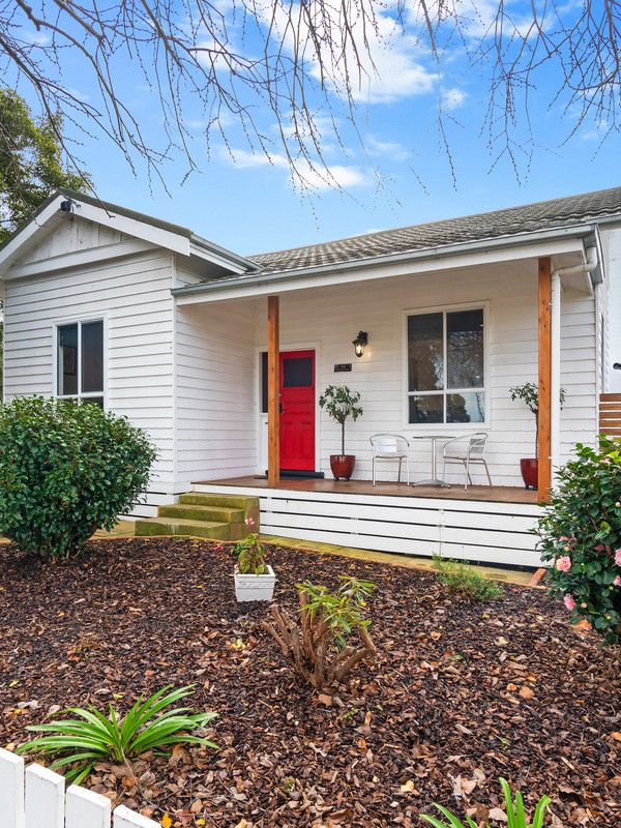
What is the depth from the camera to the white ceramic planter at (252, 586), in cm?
426.6
